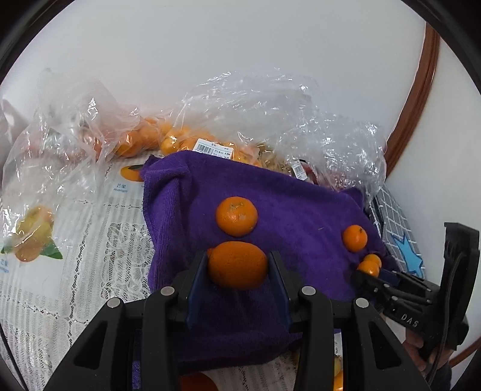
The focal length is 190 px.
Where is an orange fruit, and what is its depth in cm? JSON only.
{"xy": [236, 215], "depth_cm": 17.4}
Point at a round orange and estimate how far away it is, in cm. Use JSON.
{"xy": [354, 236], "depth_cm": 23.1}
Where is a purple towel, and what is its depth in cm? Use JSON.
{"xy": [303, 219], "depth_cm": 25.9}
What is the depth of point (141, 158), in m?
0.236
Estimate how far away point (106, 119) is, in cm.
16.2
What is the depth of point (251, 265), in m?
0.108
